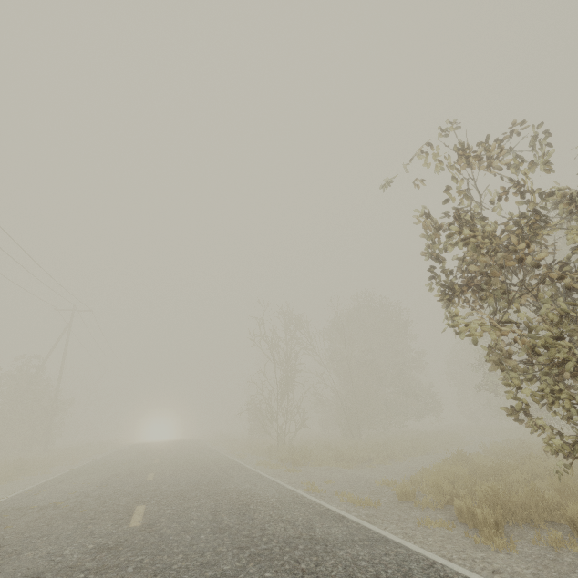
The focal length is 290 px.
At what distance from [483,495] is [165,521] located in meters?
5.69

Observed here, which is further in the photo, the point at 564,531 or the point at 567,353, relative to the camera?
the point at 564,531

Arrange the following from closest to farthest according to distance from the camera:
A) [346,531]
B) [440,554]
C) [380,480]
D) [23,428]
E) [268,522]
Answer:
1. [440,554]
2. [346,531]
3. [268,522]
4. [380,480]
5. [23,428]

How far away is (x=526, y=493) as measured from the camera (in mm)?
5248

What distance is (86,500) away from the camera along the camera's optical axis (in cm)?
685

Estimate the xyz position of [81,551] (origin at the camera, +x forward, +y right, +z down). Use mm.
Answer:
(4005, -2831, 3591)

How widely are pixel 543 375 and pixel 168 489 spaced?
8.64 meters

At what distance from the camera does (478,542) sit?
14.3 ft

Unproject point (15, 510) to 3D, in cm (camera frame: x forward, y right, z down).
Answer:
(655, -609, 495)

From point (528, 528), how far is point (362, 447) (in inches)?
527

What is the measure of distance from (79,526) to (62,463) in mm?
15758

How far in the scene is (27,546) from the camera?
14.1 feet

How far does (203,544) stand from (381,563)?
93.3 inches

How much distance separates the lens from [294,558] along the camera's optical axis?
3.60 metres

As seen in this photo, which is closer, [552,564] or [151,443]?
[552,564]

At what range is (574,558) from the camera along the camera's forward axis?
3.84 meters

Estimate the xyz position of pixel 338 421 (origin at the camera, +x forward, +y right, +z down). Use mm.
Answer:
(22434, 3849, 10244)

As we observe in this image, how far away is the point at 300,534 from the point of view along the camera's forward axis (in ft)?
14.4

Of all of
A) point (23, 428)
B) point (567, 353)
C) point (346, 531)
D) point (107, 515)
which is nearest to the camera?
point (567, 353)

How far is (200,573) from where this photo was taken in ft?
10.7

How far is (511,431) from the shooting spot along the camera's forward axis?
78.2ft

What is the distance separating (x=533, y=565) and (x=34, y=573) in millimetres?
6106
